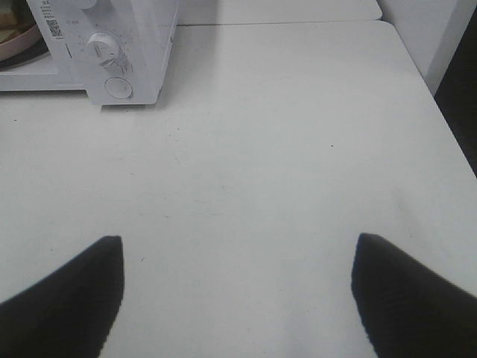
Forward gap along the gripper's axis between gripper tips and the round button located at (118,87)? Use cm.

40.8 centimeters

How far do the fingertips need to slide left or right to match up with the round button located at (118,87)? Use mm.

154 millimeters to the left

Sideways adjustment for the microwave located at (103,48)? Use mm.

152 millimeters to the left

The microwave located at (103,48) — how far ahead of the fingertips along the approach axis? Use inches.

14.2 inches

